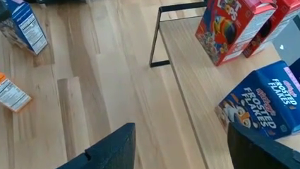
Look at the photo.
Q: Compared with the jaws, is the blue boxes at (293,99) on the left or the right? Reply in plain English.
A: In this image, the blue boxes at (293,99) sits on the gripper's right.
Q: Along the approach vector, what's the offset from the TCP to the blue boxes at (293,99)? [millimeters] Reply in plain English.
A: The approach depth from the fingertips to the blue boxes at (293,99) is about 112 millimeters.
